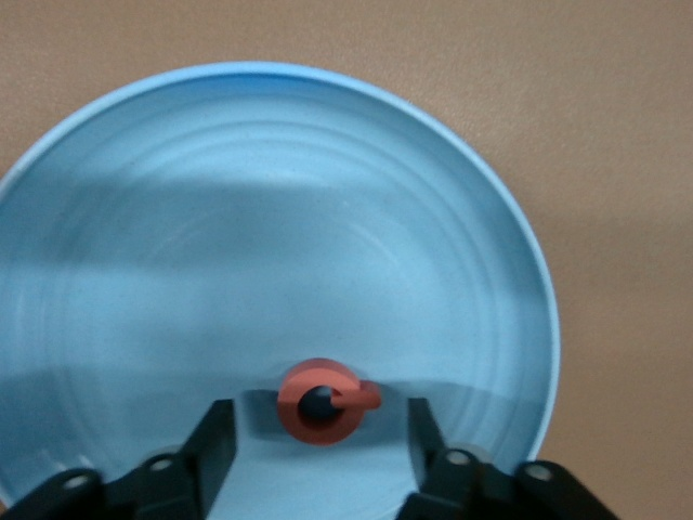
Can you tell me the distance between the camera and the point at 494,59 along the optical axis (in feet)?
0.469

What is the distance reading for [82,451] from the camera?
155 millimetres

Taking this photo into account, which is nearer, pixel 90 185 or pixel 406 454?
pixel 90 185

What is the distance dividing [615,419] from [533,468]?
98mm

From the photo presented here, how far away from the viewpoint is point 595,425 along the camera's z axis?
175 mm

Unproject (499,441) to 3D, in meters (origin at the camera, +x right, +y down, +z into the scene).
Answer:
(0.056, 0.066, 0.154)

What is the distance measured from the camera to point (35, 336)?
14.2 cm

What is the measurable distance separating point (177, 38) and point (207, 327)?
9.9 cm

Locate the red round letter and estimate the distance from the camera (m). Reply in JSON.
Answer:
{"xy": [322, 402], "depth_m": 0.159}

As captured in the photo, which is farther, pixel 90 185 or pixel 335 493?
pixel 335 493

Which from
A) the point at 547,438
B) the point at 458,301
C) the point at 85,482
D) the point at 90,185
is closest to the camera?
the point at 85,482

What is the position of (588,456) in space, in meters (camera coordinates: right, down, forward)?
(0.103, 0.084, 0.178)

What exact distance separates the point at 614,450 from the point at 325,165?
17.1 centimetres

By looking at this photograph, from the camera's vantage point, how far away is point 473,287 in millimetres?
151

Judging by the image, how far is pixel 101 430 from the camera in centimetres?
15.7

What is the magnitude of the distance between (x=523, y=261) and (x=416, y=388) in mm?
63

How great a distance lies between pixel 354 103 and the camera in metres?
0.125

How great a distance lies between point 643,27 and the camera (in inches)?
5.65
